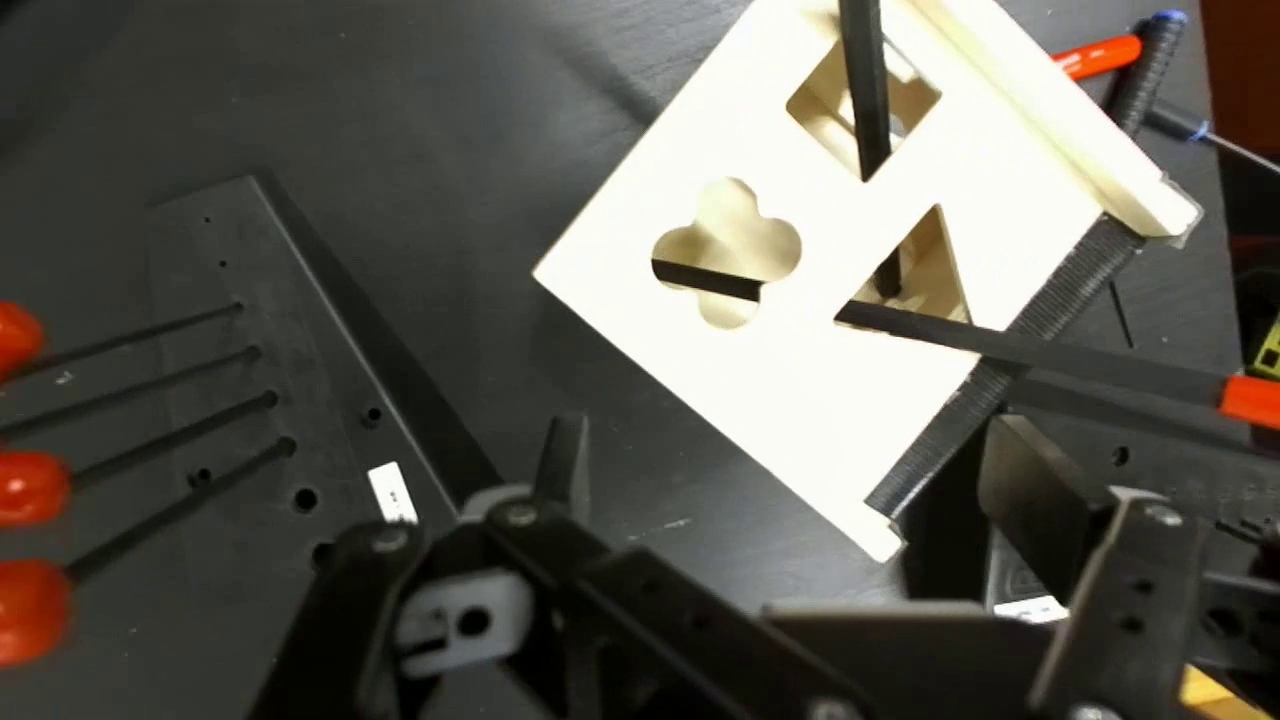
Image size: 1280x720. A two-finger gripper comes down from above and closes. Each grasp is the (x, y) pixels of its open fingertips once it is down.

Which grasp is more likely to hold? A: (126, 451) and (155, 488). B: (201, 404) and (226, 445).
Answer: B

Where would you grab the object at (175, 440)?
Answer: [[197, 393], [225, 456]]

